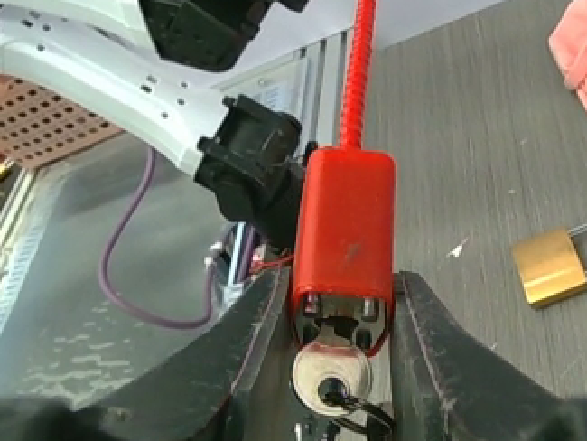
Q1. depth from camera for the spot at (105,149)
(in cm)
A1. 103.6 cm

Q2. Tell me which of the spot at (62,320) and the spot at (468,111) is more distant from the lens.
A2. the spot at (62,320)

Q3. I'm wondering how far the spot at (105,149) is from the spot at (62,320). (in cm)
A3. 30.1 cm

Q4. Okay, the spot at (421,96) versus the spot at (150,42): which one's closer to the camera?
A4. the spot at (150,42)

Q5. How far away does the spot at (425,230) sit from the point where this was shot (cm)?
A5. 61.5 cm

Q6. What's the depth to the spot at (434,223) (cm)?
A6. 61.5 cm

